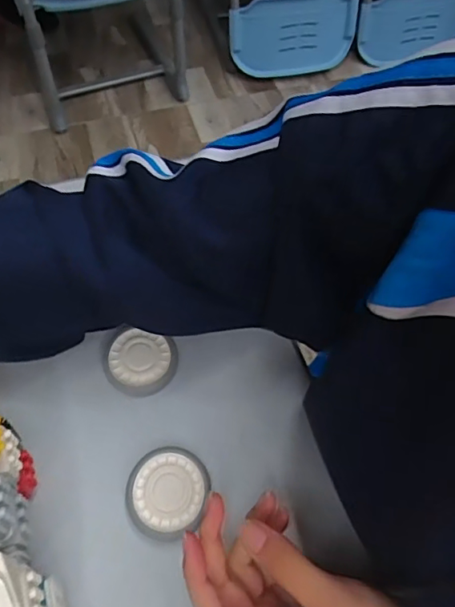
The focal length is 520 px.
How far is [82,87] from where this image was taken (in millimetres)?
1464

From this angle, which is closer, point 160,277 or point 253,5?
point 160,277

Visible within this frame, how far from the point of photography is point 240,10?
55.07 inches

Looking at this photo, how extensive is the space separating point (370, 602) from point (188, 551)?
9.6cm

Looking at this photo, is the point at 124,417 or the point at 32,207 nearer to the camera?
the point at 32,207

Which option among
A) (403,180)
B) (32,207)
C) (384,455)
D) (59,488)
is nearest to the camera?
(403,180)

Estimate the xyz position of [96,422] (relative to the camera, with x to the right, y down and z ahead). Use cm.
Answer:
(-10.2, 9.0, 42.2)

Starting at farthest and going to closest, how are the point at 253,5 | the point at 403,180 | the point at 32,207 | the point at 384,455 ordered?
the point at 253,5 > the point at 32,207 > the point at 384,455 > the point at 403,180

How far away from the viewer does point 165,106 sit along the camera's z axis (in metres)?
1.468

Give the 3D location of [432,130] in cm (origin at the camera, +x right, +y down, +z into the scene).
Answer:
(9.3, -7.9, 22.9)

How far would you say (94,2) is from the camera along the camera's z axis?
1.228m

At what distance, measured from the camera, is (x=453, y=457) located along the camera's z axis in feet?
0.828

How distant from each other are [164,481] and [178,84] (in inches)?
52.12

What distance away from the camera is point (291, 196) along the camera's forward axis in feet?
0.888

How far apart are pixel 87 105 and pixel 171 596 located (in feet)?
4.486

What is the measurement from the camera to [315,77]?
5.141 ft

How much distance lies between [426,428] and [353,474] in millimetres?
64

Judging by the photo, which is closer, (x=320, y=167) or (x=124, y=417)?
(x=320, y=167)

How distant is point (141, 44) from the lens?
1.628 metres

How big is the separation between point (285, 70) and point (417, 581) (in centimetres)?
151.2

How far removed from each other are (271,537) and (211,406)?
135mm

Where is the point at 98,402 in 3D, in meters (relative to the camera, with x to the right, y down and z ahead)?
(-0.103, 0.076, 0.425)

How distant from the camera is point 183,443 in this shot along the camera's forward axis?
0.424 meters
